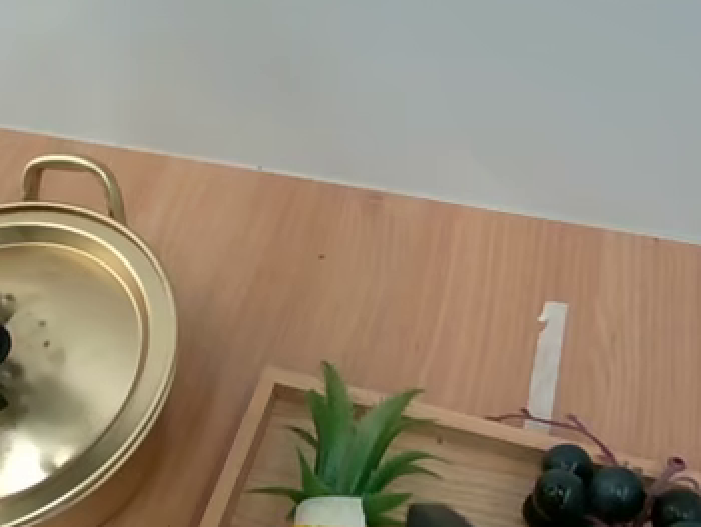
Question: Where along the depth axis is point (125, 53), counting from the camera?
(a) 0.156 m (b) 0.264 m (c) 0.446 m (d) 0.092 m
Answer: (c)

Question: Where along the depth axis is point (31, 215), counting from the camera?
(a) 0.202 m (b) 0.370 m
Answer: (b)

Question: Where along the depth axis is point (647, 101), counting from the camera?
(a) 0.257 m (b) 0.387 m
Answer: (b)

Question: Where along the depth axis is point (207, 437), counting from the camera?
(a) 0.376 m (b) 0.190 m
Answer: (a)

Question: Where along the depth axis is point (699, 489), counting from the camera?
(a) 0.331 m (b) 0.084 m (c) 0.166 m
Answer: (a)

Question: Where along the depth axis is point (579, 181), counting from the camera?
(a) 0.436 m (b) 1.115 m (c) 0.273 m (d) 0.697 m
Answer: (a)

